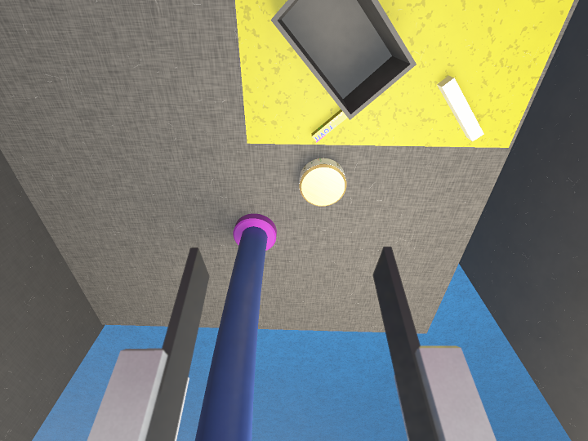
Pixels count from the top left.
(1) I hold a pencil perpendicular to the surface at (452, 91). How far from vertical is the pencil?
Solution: 0°.
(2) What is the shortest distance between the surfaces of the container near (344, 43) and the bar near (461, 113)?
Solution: 80 mm.
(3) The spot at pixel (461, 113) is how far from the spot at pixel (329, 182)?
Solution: 231 mm.
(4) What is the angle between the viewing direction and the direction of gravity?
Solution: 35°.
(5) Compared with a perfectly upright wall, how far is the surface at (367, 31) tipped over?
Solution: 90°.
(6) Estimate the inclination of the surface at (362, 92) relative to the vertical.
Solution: 0°.
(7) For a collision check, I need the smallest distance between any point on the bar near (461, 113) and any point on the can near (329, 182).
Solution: 193 mm.
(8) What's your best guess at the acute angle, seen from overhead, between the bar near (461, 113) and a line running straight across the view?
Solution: 48°.
